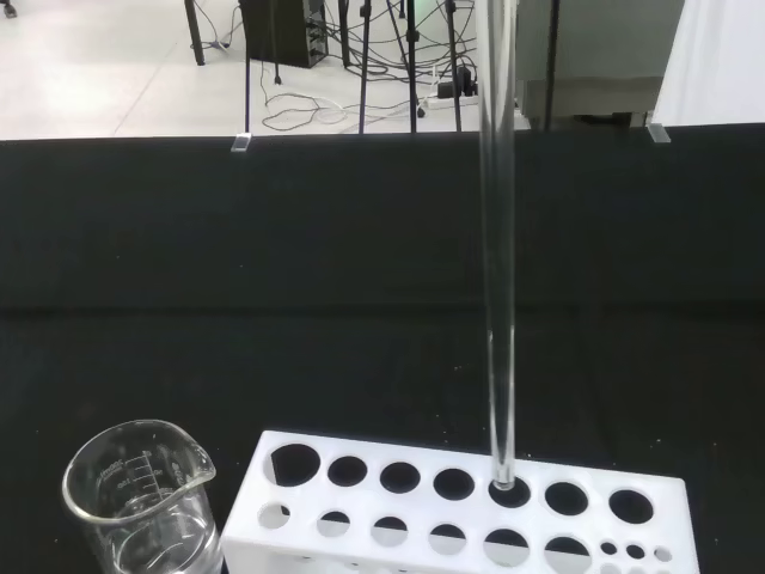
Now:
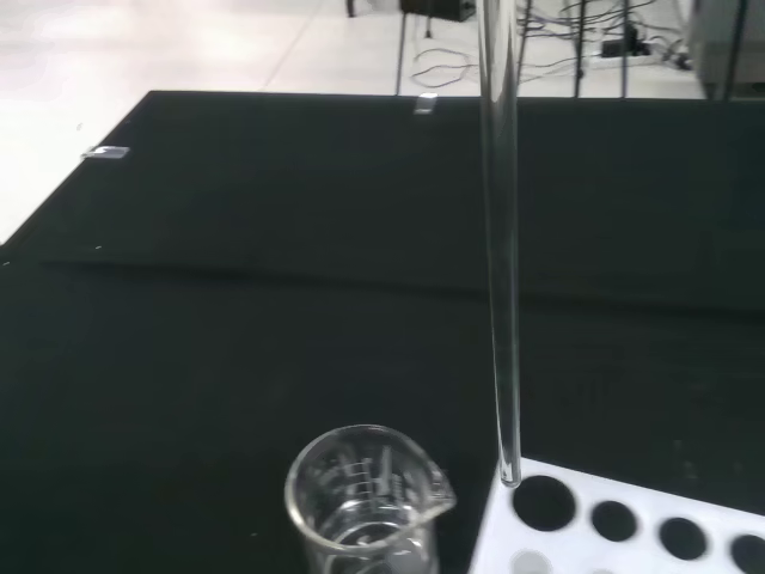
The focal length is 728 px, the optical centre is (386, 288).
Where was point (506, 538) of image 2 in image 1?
[255, 496]
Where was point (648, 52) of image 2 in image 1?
[480, 91]
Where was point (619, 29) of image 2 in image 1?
[451, 72]
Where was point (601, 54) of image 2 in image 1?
[438, 95]
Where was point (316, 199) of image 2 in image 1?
[130, 234]
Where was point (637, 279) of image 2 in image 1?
[415, 285]
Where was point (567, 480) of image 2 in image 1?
[314, 444]
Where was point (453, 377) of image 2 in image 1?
[250, 382]
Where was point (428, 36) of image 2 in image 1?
[277, 82]
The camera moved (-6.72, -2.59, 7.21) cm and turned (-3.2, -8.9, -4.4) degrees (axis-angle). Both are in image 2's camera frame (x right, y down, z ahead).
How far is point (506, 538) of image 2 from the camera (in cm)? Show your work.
Match in image 1: (255, 496)
Lens distortion: small
Corrected for the turn = (255, 496) rotated by (3.2, 8.9, 4.4) degrees = (357, 444)
Parallax in x = 357 - 506 = -149 px
Pixels from centre = 357 - 386 = -29 px
Depth = (focal length * move right - pixels from centre * move ahead) / parallax = (728 * (-6.72) - (-29) * 7.21) / (-149) = (-4892.16 - (-209.09)) / (-149) = -4683.07 / (-149) = 31.4 cm
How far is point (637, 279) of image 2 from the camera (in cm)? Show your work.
Match in image 1: (415, 285)
Lens distortion: small
Corrected for the turn = (415, 285) rotated by (3.2, 8.9, 4.4) degrees = (532, 251)
Parallax in x = 532 - 637 = -105 px
Pixels from centre = 532 - 386 = 146 px
Depth = (focal length * move right - pixels from centre * move ahead) / parallax = (728 * (-6.72) - 146 * 7.21) / (-105) = (-4892.16 - 1052.66) / (-105) = -5944.82 / (-105) = 56.6 cm
